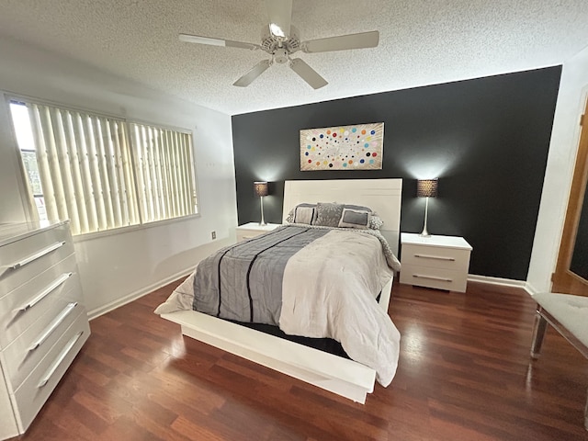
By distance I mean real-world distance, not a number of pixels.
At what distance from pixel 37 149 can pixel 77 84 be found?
704mm

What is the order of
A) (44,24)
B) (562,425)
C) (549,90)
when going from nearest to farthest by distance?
1. (562,425)
2. (44,24)
3. (549,90)

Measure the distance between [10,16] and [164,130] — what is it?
1510 mm

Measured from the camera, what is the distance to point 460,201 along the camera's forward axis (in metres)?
2.95

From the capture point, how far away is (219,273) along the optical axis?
6.22 feet

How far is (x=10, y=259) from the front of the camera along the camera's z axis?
1287 mm

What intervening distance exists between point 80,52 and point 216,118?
74.2 inches

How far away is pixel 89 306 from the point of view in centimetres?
236

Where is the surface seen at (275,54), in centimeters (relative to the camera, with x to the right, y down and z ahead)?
(-13, -117, 173)

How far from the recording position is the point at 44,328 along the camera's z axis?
1.52 meters

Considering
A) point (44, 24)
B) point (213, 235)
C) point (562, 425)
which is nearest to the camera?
point (562, 425)

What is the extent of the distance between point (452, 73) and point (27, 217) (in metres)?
4.14

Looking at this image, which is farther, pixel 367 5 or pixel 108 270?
pixel 108 270

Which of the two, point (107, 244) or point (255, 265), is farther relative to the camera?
point (107, 244)

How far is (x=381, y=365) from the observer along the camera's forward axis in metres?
1.41

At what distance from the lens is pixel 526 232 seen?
2740mm

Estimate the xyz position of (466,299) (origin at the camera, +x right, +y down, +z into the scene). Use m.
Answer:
(1.82, 0.83, 2.58)

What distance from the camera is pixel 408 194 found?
317 centimetres

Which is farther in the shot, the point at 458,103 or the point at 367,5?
the point at 458,103

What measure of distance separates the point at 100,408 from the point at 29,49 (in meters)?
2.67

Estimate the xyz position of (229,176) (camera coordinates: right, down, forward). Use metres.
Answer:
(-1.11, -0.75, 4.20)

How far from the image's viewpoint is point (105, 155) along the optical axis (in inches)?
97.3

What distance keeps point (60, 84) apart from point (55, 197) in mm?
978
